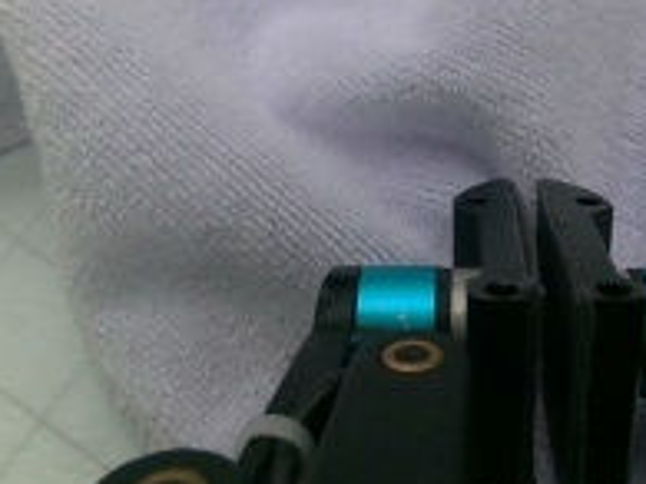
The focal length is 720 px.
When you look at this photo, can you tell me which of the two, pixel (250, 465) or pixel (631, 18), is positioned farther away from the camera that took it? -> Pixel (631, 18)
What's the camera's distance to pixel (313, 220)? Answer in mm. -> 98 mm
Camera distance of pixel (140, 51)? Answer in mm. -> 103 mm
